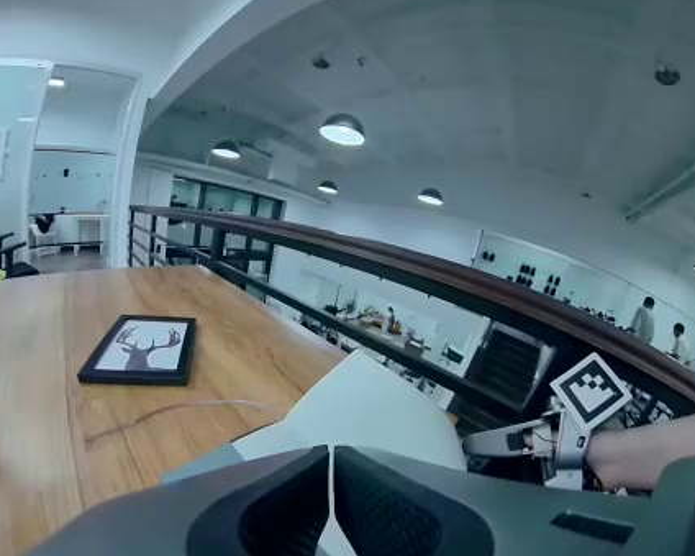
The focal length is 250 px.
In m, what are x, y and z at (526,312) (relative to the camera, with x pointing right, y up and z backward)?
(0.324, -0.049, -0.396)

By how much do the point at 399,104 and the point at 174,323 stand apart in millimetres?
4440

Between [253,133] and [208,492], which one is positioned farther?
[253,133]

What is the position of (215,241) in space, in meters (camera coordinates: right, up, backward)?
(-0.607, 0.186, -1.075)

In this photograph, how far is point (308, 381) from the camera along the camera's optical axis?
14.61 inches

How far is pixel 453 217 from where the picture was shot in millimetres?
5302

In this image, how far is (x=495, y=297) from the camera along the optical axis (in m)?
0.430

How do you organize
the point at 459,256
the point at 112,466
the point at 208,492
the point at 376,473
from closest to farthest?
1. the point at 208,492
2. the point at 376,473
3. the point at 112,466
4. the point at 459,256

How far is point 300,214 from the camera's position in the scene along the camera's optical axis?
7049mm

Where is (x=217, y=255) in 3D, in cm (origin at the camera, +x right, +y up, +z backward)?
(-60.6, 12.5, -108.4)

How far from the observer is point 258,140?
16.939 ft

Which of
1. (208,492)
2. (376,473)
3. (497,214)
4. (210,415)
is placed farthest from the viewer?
(497,214)

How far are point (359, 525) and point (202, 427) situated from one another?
0.796 feet

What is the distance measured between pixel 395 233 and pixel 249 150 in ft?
12.640

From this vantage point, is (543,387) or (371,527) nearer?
(371,527)

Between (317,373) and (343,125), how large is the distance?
286.1 centimetres

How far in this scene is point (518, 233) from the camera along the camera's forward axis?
461.5cm

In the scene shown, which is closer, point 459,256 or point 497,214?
point 497,214

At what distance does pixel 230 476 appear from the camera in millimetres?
60

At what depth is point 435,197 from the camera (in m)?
5.157

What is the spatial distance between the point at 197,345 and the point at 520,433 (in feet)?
1.613

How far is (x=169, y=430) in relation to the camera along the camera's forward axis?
19.8 centimetres

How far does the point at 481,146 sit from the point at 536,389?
4918 mm
